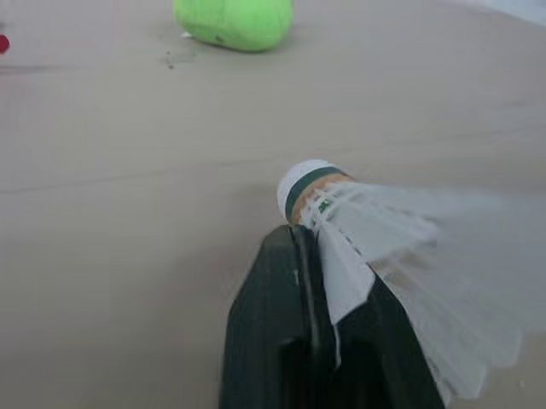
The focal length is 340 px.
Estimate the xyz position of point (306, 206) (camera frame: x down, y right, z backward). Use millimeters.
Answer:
(0, 10, -104)

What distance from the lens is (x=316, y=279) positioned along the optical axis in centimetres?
6.8

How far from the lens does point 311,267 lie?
70mm

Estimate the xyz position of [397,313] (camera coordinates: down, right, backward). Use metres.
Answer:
(0.020, 0.023, -0.062)

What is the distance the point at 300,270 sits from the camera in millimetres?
68

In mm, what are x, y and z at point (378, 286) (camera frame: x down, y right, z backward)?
(16, 20, -65)

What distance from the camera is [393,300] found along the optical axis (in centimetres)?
6.4

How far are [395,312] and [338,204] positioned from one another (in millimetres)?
43

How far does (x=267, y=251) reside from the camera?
2.84 inches

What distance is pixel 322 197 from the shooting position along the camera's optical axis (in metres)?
0.103

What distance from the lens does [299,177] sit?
113mm

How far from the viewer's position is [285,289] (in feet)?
0.209

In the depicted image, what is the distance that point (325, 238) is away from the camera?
79 millimetres
